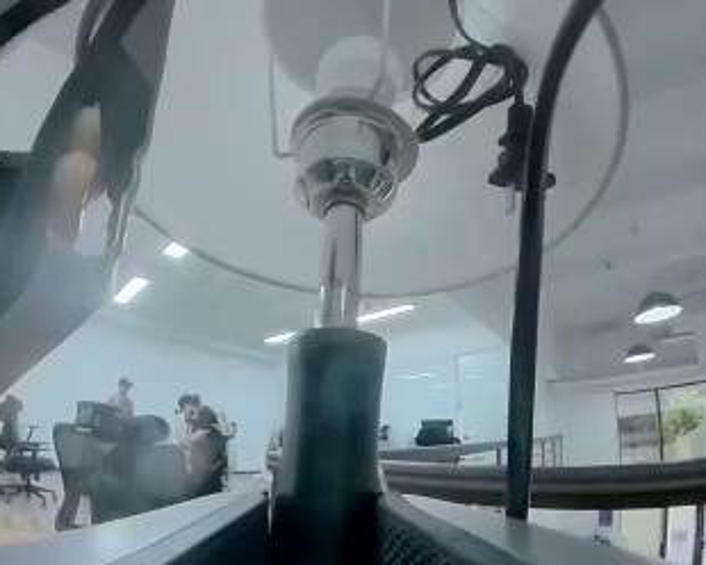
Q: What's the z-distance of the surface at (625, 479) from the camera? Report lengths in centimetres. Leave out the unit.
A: 46.4
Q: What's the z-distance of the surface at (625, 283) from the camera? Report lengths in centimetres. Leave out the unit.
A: 439.3
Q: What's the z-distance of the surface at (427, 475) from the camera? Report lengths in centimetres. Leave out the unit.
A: 69.1
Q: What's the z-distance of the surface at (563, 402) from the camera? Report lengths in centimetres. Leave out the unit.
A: 656.5
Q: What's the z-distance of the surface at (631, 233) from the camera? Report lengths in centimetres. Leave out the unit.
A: 364.7
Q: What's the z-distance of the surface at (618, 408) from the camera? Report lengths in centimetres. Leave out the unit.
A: 607.1
